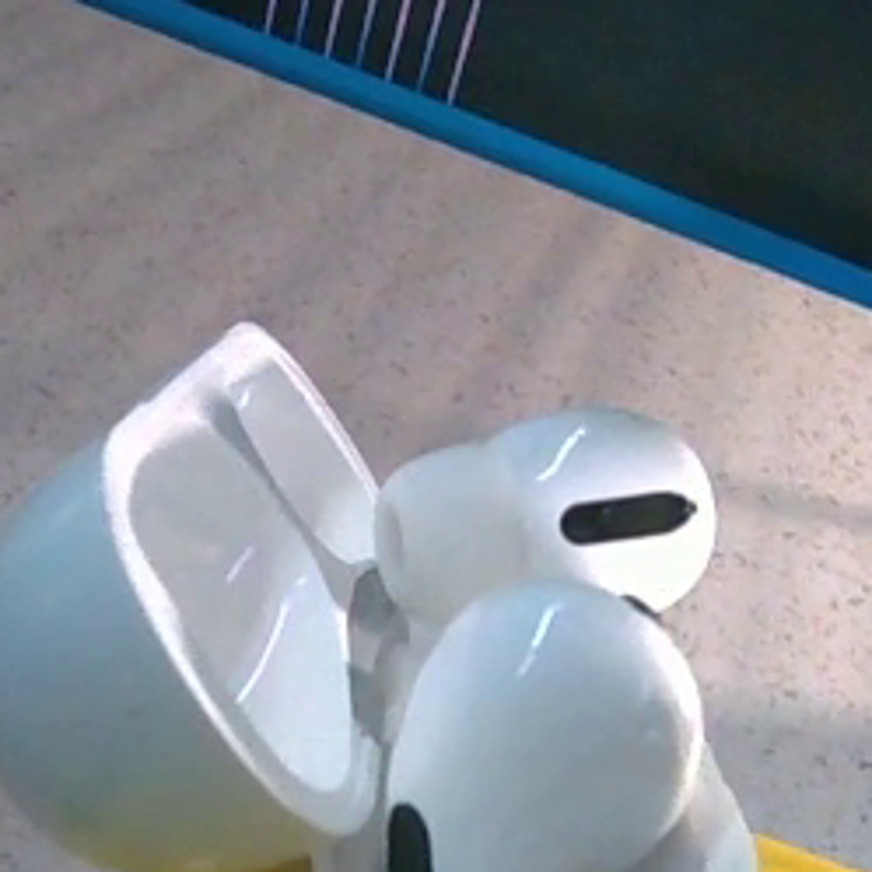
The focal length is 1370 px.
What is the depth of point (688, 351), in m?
0.58
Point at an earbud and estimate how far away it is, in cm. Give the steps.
Location: (555, 737)
Edges: (399, 721), (688, 794)
Size in the image = √((688 - 399)² + (794 - 721)²) = 298 px
Actual size ≈ 1.4 cm
Depth = focal length · actual size / size in the image = 1370 · 1.4 / 298 = 6.4 cm
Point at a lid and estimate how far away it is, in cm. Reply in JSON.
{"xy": [159, 604], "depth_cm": 5.6}
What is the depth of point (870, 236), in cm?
71.0
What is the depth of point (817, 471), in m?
0.53
